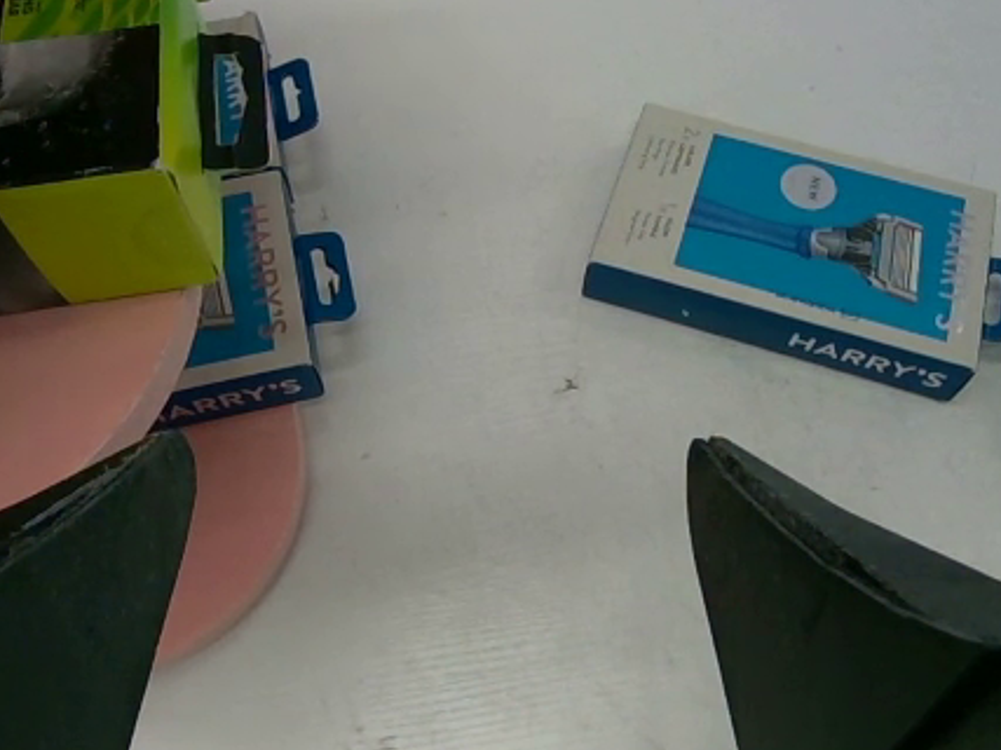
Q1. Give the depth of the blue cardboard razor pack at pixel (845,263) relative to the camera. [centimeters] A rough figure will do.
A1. Approximately 45 centimeters.

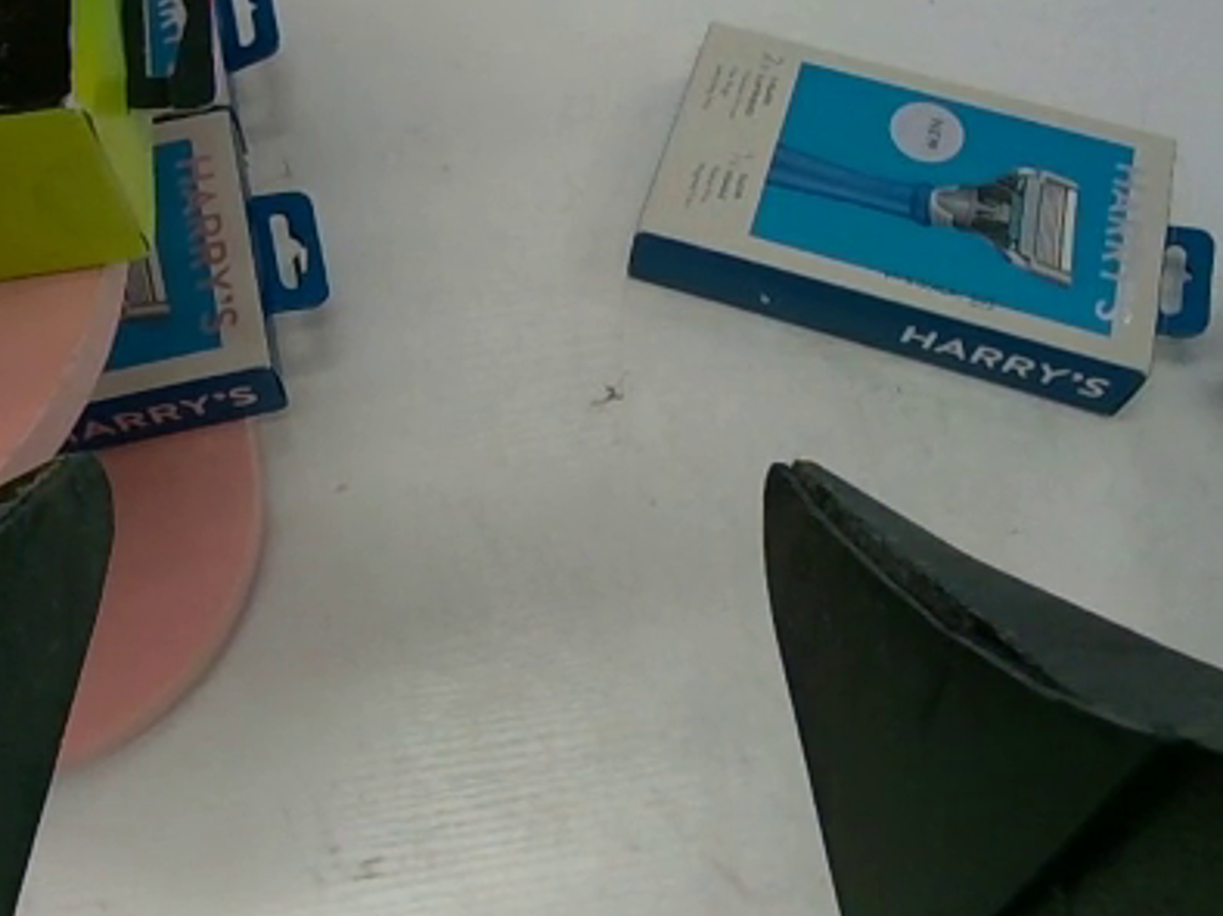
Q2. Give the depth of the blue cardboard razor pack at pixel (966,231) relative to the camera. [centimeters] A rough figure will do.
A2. Approximately 45 centimeters.

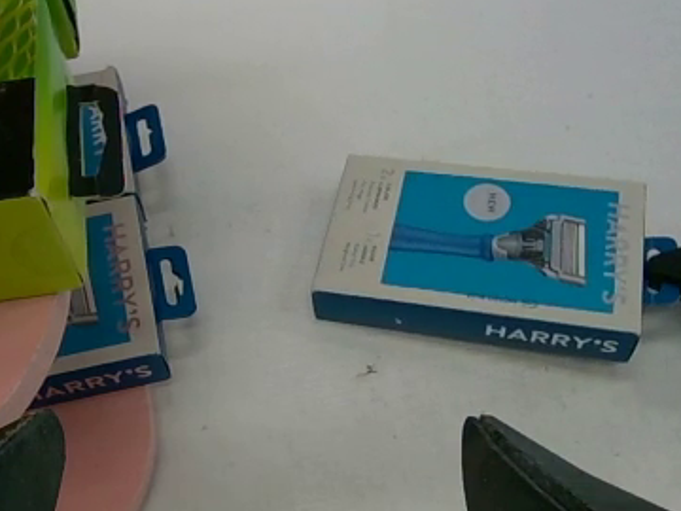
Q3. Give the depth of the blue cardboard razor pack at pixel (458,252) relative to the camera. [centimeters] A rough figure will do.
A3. Approximately 46 centimeters.

